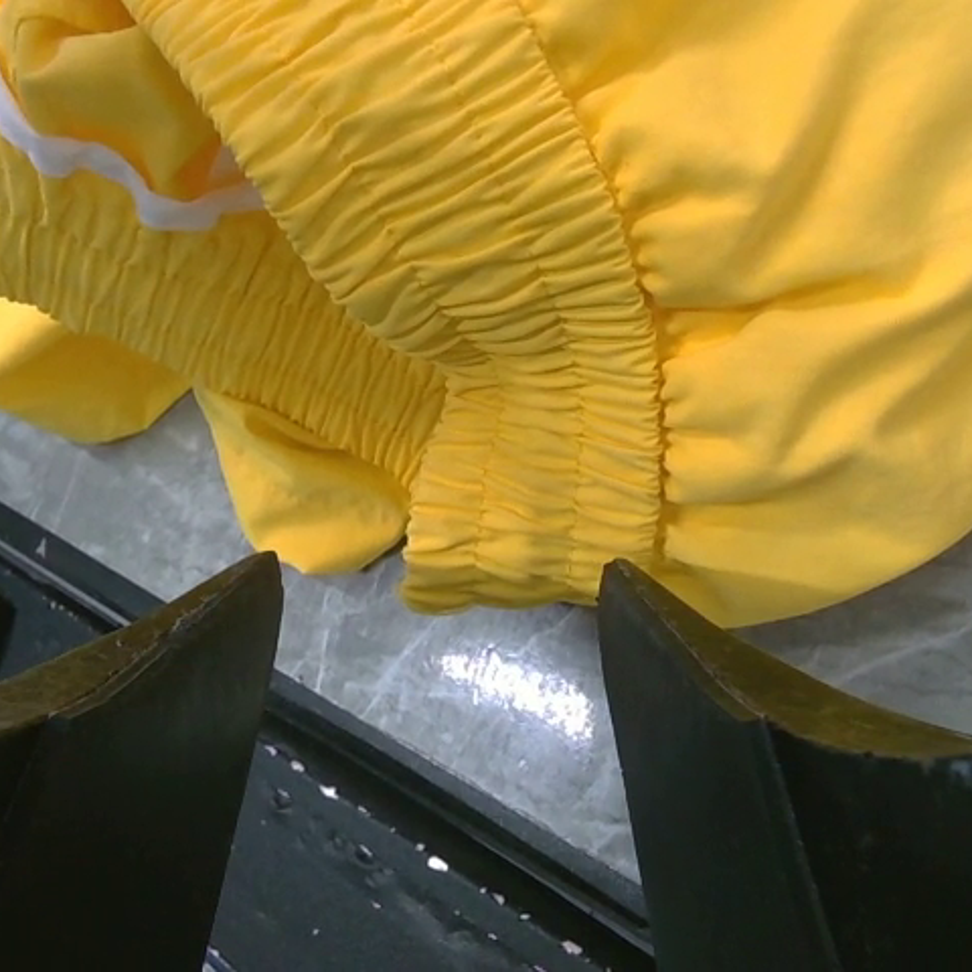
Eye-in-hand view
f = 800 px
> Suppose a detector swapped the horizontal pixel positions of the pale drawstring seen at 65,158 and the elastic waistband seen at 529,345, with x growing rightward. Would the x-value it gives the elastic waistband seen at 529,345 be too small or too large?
too small
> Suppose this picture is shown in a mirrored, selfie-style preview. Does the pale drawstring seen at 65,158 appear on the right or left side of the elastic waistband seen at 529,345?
right
